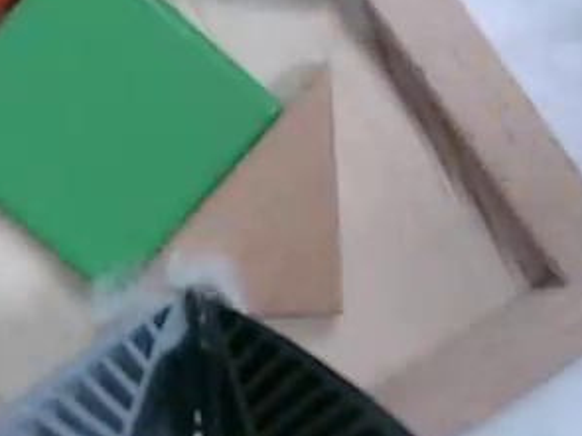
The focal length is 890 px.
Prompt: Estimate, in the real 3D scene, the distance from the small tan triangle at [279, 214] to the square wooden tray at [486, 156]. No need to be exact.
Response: About 0.03m.

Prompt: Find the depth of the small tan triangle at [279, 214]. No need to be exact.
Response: About 0.12m.

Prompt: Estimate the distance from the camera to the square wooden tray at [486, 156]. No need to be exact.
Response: About 0.12m.

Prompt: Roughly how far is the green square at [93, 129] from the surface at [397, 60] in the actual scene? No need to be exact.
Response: About 0.04m.

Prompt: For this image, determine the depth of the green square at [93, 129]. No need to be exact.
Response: About 0.12m.

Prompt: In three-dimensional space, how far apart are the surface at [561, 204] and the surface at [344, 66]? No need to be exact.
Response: About 0.03m.

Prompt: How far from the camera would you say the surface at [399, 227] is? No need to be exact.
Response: About 0.13m.

